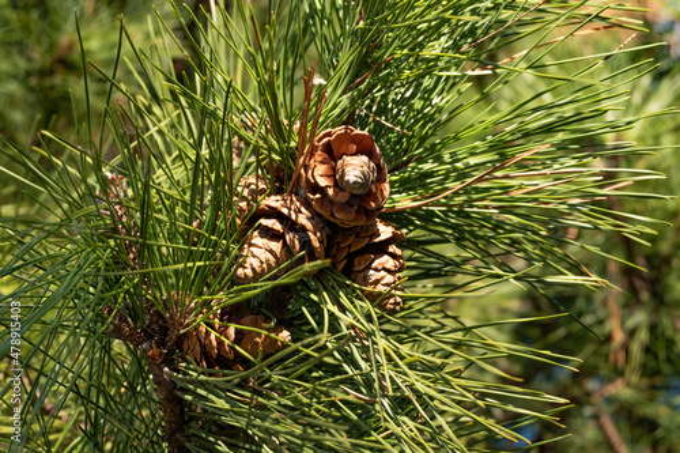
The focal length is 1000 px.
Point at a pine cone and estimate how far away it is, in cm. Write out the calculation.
Pixel: (346, 177)
Edge pixels: (336, 128), (355, 225)
Span in pixels = sqrt((355 - 336)**2 + (225 - 128)**2) = 99 px
True span ~ 5.2 cm
Distance from the camera = focal length * true span / span in pixels = 1000 * 5.2 / 99 = 52.5 cm
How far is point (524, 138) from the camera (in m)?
0.588
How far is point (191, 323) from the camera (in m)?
0.523
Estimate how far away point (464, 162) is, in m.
0.586
